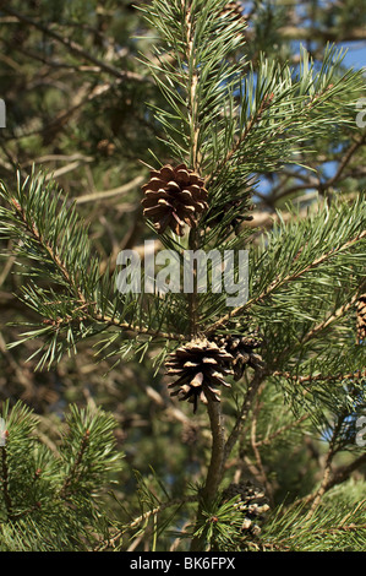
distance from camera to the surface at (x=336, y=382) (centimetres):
64
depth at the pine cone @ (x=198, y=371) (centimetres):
58
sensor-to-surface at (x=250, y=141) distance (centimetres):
61
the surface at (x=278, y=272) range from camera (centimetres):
61
